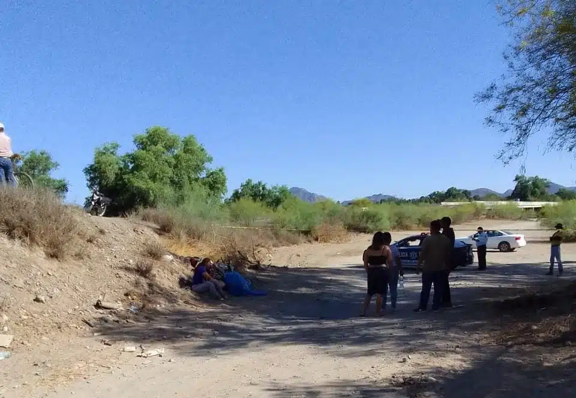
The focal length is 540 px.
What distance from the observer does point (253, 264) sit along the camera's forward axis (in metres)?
18.0

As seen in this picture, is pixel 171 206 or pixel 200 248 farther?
pixel 171 206

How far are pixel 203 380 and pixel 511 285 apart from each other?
12.3 meters

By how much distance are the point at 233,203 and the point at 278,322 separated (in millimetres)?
32004

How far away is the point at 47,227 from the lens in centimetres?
1073

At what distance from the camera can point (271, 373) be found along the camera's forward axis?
20.6 feet

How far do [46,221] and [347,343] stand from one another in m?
6.68

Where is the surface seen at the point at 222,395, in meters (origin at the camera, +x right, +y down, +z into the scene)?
(-0.66, 1.99, 5.47)

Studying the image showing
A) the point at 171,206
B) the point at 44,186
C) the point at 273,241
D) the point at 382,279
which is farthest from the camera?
the point at 273,241

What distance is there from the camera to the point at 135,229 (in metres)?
15.3

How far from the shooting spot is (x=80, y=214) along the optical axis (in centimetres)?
1356

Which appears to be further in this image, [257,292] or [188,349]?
[257,292]

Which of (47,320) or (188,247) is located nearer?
(47,320)

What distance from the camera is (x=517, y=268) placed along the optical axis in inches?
847

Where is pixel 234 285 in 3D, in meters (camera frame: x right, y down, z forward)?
(-1.27, 2.07, 13.02)

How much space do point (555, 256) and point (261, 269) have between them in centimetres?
976

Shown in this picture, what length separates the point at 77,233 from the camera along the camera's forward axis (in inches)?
473

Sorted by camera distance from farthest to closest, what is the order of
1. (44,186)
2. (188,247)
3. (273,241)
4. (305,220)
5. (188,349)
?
1. (305,220)
2. (273,241)
3. (188,247)
4. (44,186)
5. (188,349)

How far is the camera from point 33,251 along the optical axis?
10.2 m

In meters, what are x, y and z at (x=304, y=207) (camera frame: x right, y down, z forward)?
(1.40, 0.74, 45.91)

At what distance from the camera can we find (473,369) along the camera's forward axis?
6141 mm

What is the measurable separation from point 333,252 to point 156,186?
41.7 feet

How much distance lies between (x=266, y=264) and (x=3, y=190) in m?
13.4
